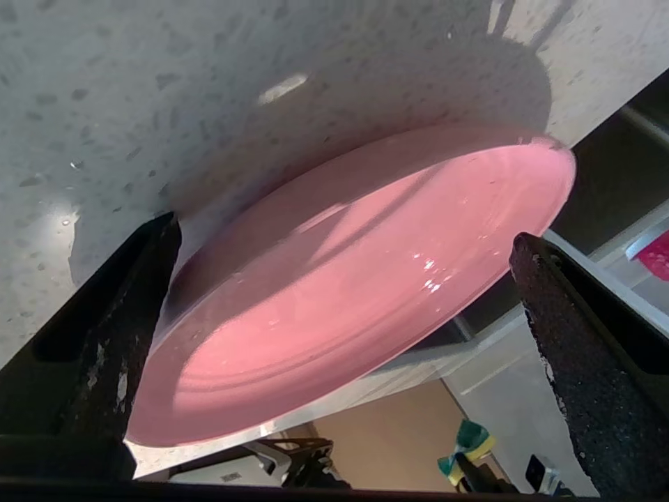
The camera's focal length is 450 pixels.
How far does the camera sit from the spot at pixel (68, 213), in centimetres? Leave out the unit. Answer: 10.5
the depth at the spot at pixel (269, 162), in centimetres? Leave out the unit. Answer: 13.3
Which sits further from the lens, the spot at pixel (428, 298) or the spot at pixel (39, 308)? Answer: spot at pixel (428, 298)
